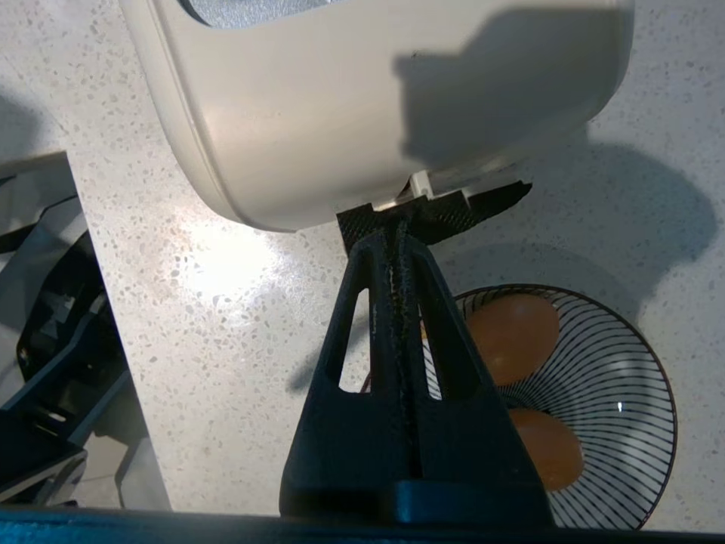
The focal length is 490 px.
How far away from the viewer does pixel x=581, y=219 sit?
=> 291 mm, roughly.
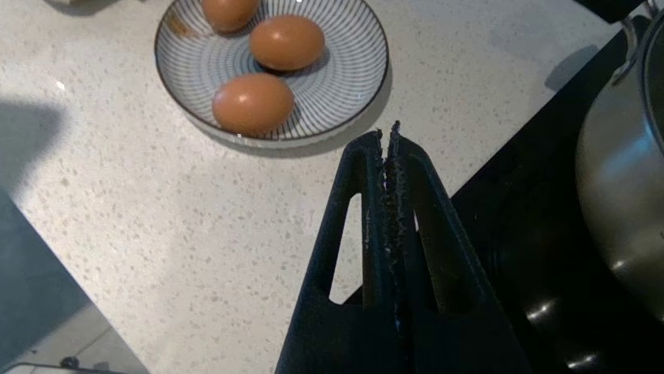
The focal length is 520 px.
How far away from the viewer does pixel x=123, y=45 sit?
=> 427 mm, roughly.
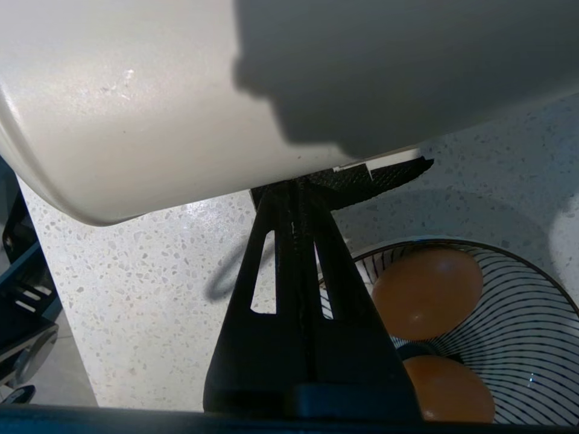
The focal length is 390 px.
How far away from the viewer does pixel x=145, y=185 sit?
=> 65 mm, roughly.
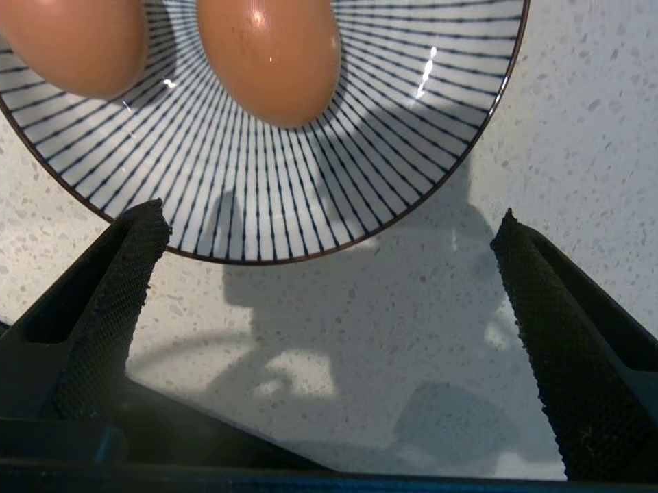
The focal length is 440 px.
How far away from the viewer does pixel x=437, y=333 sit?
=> 239 mm, roughly.
